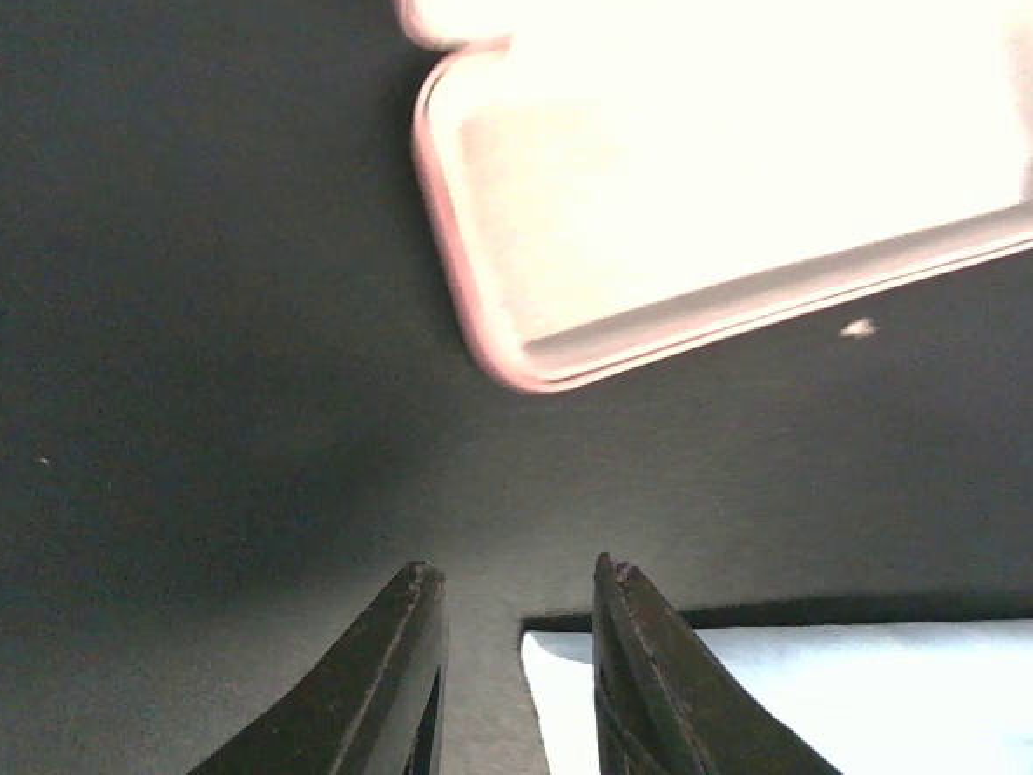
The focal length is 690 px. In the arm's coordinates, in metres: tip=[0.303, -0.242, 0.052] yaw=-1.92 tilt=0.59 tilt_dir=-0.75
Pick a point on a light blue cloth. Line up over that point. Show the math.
Light blue cloth: at (887, 697)
Going straight down, the gripper lands at: (468, 544)
Offset right in the image: about 0.101 m
Offset up in the image: about -0.040 m
Image right, in the arm's axes = (cos(yaw), sin(yaw)) = (cos(-1.92), sin(-1.92)) = (-0.342, -0.940)
Image up, in the arm's axes = (-sin(yaw), cos(yaw)) = (0.940, -0.342)
Move = offset right * image right + offset up * image up = 0.101 * (-0.342, -0.940) + (-0.040) * (0.940, -0.342) = (-0.072, -0.081) m
Goal = tip + move = (0.303, -0.242) + (-0.072, -0.081) = (0.231, -0.323) m
Distance to move = sqrt((-0.072)^2 + (-0.081)^2) = 0.108 m
Already lined up (within 0.02 m)? 0.108 >= 0.02, so no
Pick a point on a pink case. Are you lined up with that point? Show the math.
Pink case: at (849, 183)
Going straight down, the gripper lands at: (468, 544)
Offset right in the image: about 0.091 m
Offset up in the image: about 0.083 m
Image right, in the arm's axes = (cos(yaw), sin(yaw)) = (cos(-1.92), sin(-1.92)) = (-0.342, -0.940)
Image up, in the arm's axes = (-sin(yaw), cos(yaw)) = (0.940, -0.342)
Move = offset right * image right + offset up * image up = 0.091 * (-0.342, -0.940) + 0.083 * (0.940, -0.342) = (0.047, -0.114) m
Goal = tip + move = (0.303, -0.242) + (0.047, -0.114) = (0.350, -0.356) m
Distance to move = sqrt(0.047^2 + (-0.114)^2) = 0.123 m
Lined up (within 0.02 m)? 0.123 >= 0.02, so no
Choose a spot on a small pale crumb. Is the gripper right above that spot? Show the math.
Small pale crumb: at (859, 330)
Going straight down, the gripper lands at: (468, 544)
Offset right in the image: about 0.095 m
Offset up in the image: about 0.047 m
Image right, in the arm's axes = (cos(yaw), sin(yaw)) = (cos(-1.92), sin(-1.92)) = (-0.342, -0.940)
Image up, in the arm's axes = (-sin(yaw), cos(yaw)) = (0.940, -0.342)
Move = offset right * image right + offset up * image up = 0.095 * (-0.342, -0.940) + 0.047 * (0.940, -0.342) = (0.012, -0.105) m
Goal = tip + move = (0.303, -0.242) + (0.012, -0.105) = (0.315, -0.347) m
Distance to move = sqrt(0.012^2 + (-0.105)^2) = 0.106 m
Lined up (within 0.02 m)? 0.106 >= 0.02, so no
